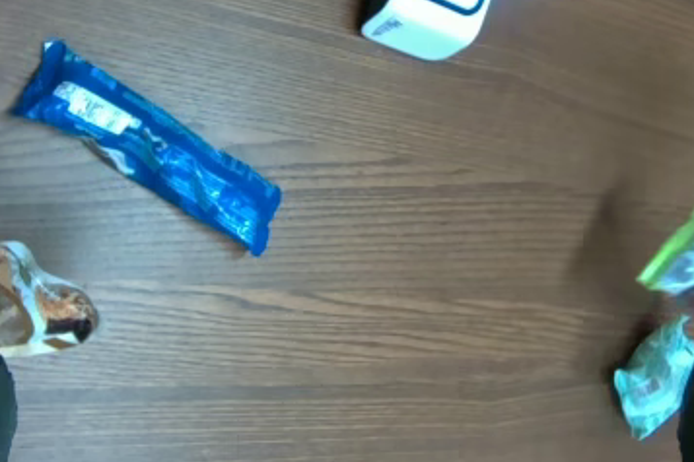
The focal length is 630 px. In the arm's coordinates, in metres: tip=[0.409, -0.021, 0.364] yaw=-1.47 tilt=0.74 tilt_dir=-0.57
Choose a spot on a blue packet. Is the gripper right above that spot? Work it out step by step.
Blue packet: at (76, 99)
Where the gripper would land: (58, 263)
Offset right in the image ≈ 0.002 m
Offset up in the image ≈ 0.104 m
Image right, in the arm's axes = (cos(yaw), sin(yaw)) = (cos(-1.47), sin(-1.47)) = (0.101, -0.995)
Image up, in the arm's axes = (-sin(yaw), cos(yaw)) = (0.995, 0.101)
Move = offset right · image right + offset up · image up = 0.002 · (0.101, -0.995) + 0.104 · (0.995, 0.101) = (0.104, 0.009) m
Goal = tip + move = (0.409, -0.021) + (0.104, 0.009) = (0.513, -0.012) m
Length of the move = √(0.104² + 0.009²) = 0.104 m
Lined up (within 0.02 m)? 0.104 ≥ 0.02, so no
